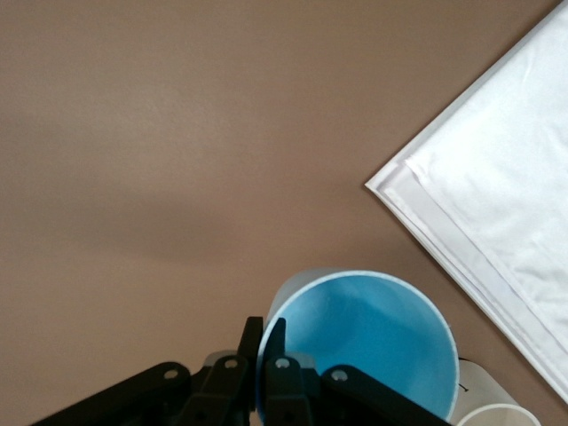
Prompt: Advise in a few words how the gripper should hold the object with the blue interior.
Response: Grip the rim gently, without squeezing hard.

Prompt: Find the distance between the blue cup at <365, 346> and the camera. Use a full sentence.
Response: The camera's distance to the blue cup at <365, 346> comes out to 20.0 cm.

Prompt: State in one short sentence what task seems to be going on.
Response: The gripper seems to be picking up or putting down a cup by its rim.

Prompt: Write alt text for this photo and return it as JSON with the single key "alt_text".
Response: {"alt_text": "A black gripper at the rim of a cup with a blue interior, with a folded white cloth and a second pale cup on a brown surface."}

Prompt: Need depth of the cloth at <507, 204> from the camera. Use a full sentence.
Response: From the look of it, the cloth at <507, 204> is 36.6 cm from the camera.

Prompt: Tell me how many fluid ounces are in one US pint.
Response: One US pint is 16 US fluid ounces.

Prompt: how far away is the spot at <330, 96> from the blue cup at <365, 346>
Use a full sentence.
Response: The distance of the blue cup at <365, 346> from the spot at <330, 96> is about 24.0 cm.

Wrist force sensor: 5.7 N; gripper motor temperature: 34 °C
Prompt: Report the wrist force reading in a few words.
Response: 5.7 N

